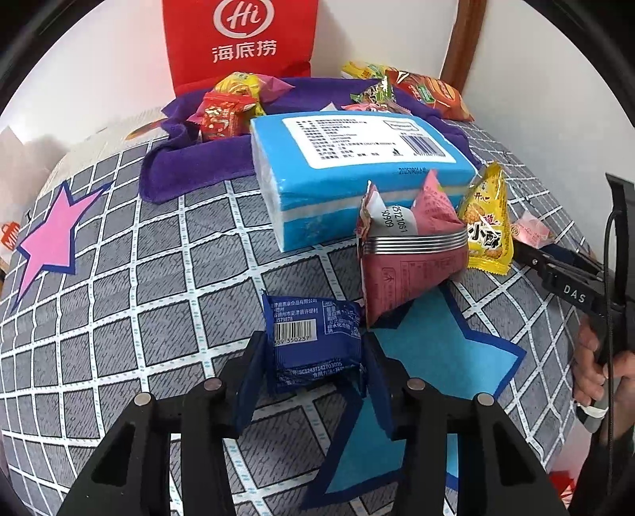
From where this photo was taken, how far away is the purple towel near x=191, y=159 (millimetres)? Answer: Estimated at 159 millimetres.
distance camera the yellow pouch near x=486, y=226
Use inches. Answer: Depth: 5.8 inches.
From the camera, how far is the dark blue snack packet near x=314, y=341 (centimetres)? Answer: About 10.6 centimetres.
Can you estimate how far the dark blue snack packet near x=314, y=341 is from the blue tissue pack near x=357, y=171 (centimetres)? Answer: About 8.9 centimetres apart.
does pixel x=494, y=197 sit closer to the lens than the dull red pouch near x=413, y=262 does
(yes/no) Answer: no
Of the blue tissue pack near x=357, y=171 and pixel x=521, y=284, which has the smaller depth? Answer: The blue tissue pack near x=357, y=171, by the look of it.
